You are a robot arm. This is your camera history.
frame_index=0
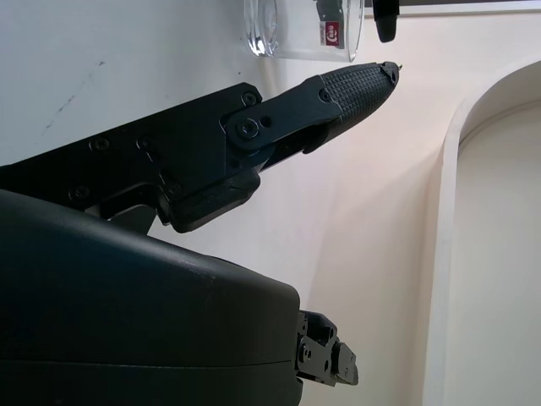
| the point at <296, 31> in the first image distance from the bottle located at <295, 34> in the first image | 0.3 centimeters |
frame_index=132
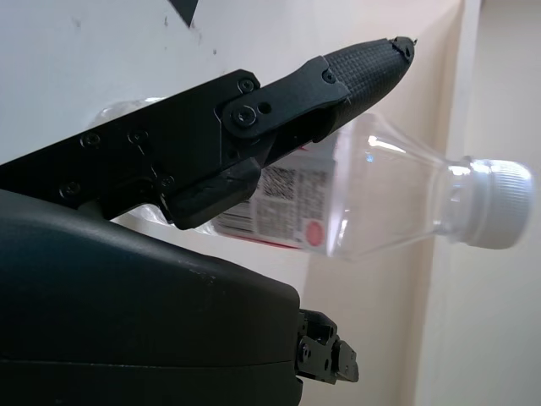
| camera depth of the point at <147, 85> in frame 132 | 19.5 centimeters |
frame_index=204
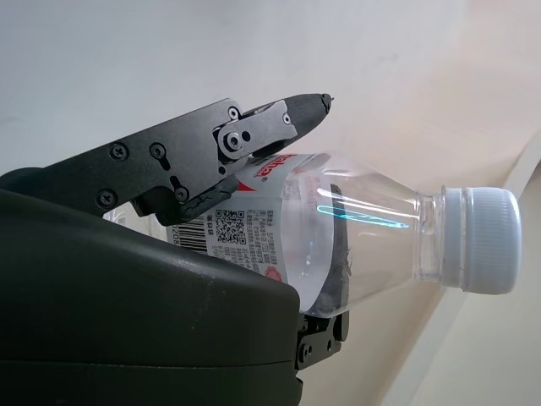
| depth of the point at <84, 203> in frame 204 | 7.0 centimeters |
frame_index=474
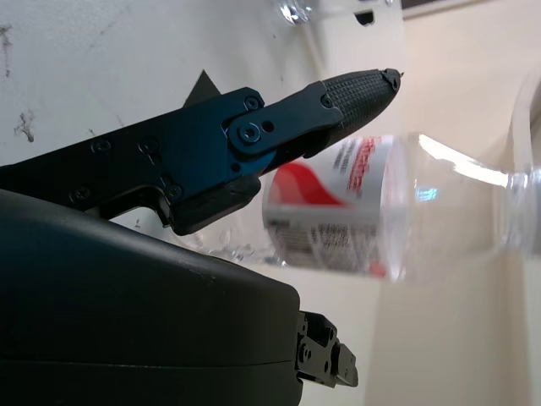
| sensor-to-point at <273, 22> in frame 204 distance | 31.0 centimeters |
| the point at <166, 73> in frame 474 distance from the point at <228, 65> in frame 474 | 5.8 centimeters |
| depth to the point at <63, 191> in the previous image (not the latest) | 6.8 centimeters |
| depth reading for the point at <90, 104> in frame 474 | 13.2 centimeters |
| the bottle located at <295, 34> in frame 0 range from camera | 26.1 centimeters |
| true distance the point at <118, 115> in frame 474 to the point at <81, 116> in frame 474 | 1.7 centimeters |
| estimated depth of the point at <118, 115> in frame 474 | 14.4 centimeters |
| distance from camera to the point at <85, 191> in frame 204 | 7.0 centimeters |
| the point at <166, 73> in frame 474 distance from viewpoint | 16.7 centimeters |
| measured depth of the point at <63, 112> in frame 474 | 12.3 centimeters |
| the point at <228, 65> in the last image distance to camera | 21.5 centimeters |
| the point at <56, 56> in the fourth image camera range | 12.0 centimeters |
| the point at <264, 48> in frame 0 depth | 27.2 centimeters |
